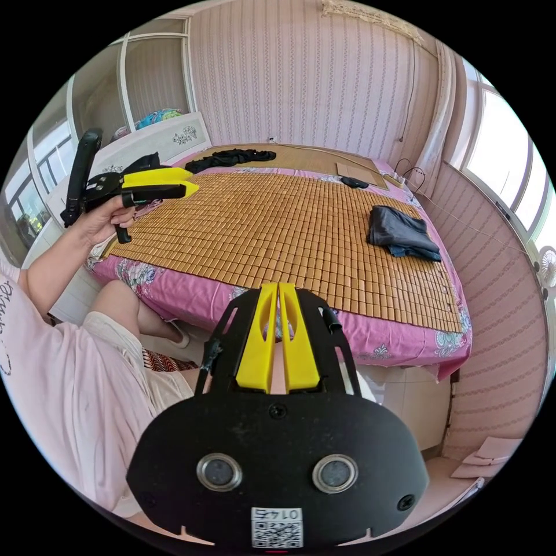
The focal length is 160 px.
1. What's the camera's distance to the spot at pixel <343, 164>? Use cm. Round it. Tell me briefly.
Roughly 107 cm from the viewpoint.
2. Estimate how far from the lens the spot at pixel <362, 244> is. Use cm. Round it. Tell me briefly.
Close to 55 cm.
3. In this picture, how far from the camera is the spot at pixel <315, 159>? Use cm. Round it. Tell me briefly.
It's about 110 cm away.
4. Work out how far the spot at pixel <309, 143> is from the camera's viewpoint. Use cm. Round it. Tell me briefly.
The spot at pixel <309, 143> sits about 137 cm away.
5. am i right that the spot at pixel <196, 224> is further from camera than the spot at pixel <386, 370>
no
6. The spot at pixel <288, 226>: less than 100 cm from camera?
yes
